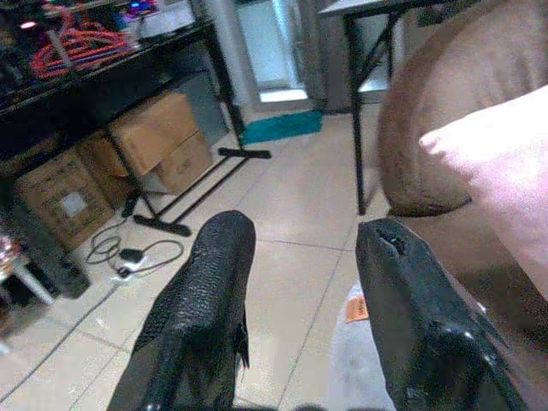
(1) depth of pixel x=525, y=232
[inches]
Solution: Roughly 13.0 inches.
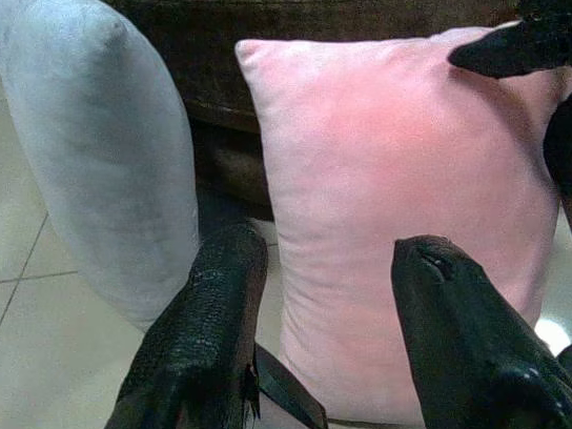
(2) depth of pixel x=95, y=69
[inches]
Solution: Roughly 12.1 inches.
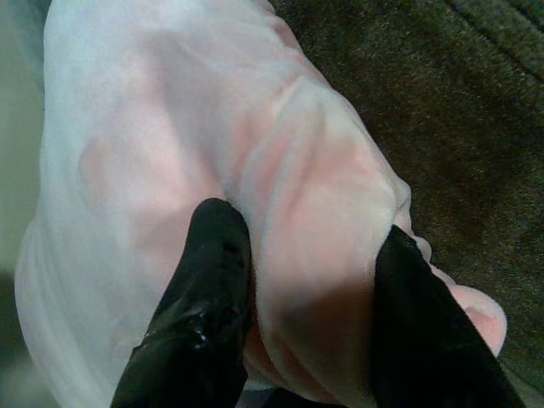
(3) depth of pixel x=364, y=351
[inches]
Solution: Roughly 2.6 inches.
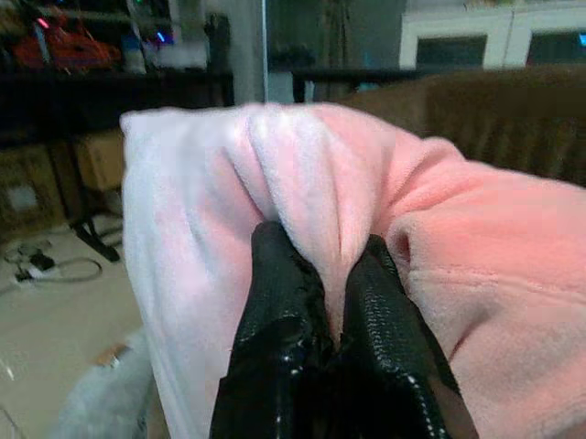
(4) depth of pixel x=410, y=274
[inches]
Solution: Roughly 3.4 inches.
